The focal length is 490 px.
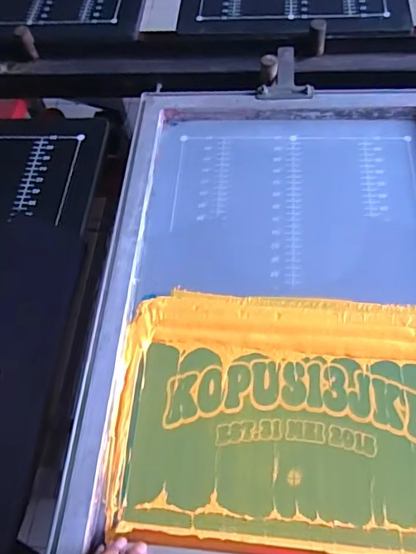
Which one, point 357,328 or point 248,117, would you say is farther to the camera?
point 248,117

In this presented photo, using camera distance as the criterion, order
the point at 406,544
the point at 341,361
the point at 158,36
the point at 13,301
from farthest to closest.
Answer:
the point at 158,36 > the point at 13,301 > the point at 341,361 > the point at 406,544

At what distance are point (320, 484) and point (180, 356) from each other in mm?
195

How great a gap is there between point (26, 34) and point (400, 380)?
2.432 ft

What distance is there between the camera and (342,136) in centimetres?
68.5

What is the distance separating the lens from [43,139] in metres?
0.732

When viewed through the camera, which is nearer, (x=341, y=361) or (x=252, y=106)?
(x=341, y=361)

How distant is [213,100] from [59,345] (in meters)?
0.408

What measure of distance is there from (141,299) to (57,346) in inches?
4.33

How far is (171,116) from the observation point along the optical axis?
718 millimetres

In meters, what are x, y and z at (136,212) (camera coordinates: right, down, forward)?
(-0.093, -0.083, 0.634)

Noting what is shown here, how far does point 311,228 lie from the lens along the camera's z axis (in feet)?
2.062

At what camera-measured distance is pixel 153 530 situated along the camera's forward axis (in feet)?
1.599

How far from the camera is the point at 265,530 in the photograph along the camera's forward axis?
0.488 meters

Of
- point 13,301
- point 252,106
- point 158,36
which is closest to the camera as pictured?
point 13,301

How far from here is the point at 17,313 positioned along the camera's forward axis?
61.0 cm

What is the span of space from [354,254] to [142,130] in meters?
0.339

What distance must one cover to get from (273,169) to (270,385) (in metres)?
0.297

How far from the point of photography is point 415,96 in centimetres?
67.9

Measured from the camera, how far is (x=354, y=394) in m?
0.535

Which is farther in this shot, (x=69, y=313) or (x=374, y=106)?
(x=374, y=106)

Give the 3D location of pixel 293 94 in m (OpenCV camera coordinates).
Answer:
(0.123, -0.264, 0.696)

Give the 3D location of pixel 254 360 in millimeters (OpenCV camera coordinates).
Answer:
(52, 93, 563)
